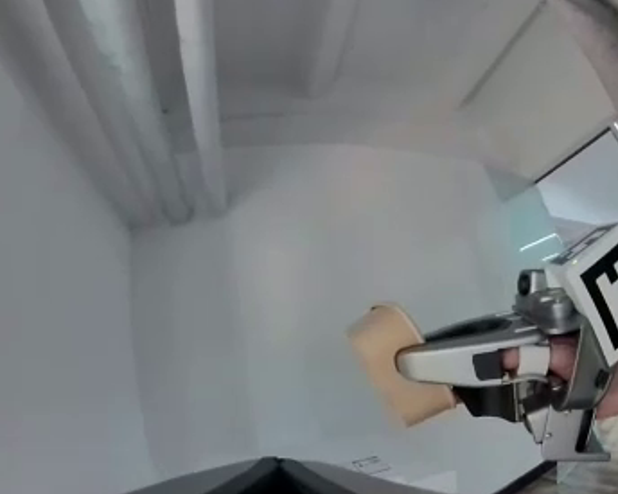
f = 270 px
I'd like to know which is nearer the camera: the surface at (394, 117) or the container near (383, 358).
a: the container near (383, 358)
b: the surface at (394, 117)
a

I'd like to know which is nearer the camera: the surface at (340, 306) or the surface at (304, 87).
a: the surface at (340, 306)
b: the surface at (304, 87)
a

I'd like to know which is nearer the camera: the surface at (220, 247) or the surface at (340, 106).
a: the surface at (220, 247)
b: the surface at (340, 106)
a

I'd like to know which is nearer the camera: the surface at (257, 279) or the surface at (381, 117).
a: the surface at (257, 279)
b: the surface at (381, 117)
a

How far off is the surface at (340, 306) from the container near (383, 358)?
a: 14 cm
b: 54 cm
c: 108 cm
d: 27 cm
c

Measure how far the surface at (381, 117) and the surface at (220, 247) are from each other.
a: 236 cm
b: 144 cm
b

